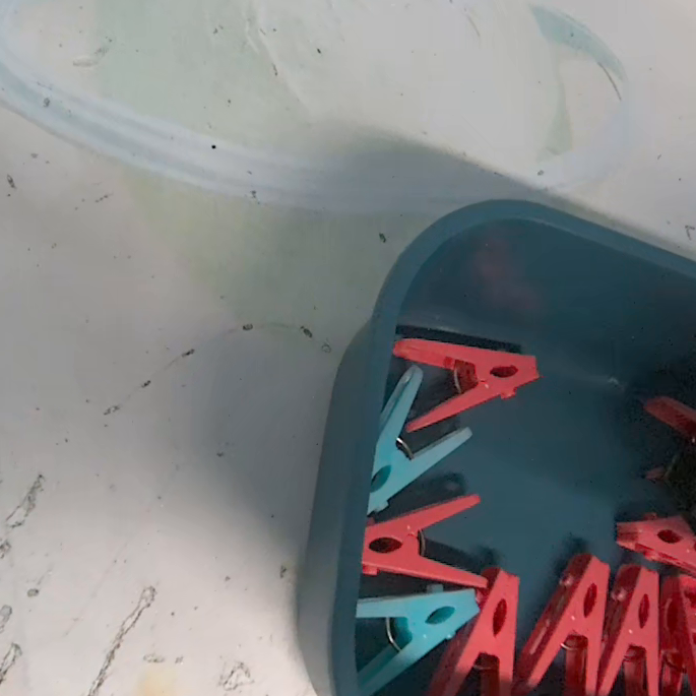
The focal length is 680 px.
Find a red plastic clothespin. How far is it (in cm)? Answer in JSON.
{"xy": [570, 622], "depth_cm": 23.9}
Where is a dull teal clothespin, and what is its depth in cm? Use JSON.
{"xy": [394, 469], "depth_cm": 22.8}
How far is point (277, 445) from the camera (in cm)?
23.0
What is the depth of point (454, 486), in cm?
24.5
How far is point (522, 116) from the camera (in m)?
0.287
